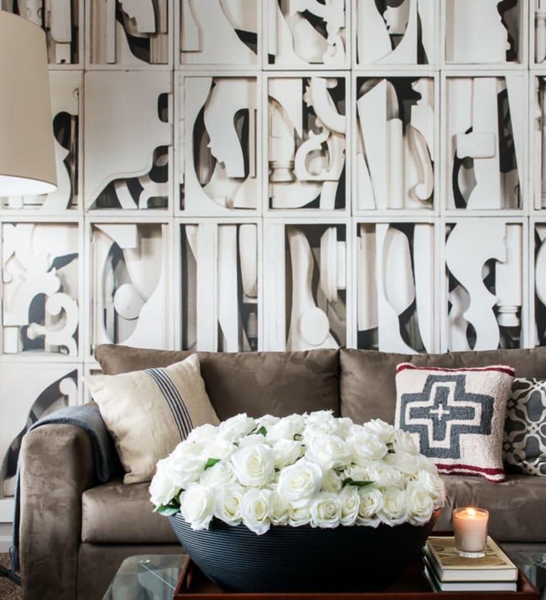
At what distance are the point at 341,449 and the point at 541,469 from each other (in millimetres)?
1446

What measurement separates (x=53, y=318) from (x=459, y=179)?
1868 mm

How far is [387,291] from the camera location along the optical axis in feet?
10.8

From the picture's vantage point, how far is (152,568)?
179 centimetres

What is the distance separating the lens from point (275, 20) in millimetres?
3277

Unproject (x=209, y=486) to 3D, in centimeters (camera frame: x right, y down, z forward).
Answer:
(-12, 36, 144)

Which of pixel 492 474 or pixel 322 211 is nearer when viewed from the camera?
pixel 492 474

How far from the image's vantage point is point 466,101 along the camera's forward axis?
3.28m

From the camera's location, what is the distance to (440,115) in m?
3.28

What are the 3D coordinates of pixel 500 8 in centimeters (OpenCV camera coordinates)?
(99, -126, 328)

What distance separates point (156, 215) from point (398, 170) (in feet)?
3.50

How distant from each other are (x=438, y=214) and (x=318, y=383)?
0.95 meters

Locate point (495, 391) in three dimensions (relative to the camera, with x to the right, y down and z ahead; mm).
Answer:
(778, 320, 2643)

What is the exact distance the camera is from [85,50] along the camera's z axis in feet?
10.8

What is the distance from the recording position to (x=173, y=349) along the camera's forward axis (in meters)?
3.29

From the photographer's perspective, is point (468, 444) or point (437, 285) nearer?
point (468, 444)

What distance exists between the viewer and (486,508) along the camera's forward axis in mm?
2396

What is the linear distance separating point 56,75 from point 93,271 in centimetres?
87

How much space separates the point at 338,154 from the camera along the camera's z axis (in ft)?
10.8

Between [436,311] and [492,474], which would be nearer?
[492,474]

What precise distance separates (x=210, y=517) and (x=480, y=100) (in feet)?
8.10
